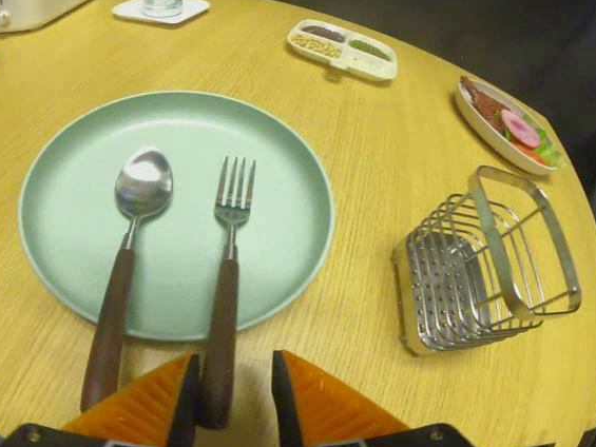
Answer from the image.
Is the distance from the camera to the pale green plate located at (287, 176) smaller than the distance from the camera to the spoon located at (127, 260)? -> No.
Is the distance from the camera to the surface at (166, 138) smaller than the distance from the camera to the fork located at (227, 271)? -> No.
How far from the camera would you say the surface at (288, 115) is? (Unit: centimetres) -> 32.4 cm.
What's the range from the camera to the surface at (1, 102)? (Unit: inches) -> 9.4 in.
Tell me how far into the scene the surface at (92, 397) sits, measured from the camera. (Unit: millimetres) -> 104 mm.
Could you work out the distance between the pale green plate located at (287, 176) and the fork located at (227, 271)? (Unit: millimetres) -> 107 mm.
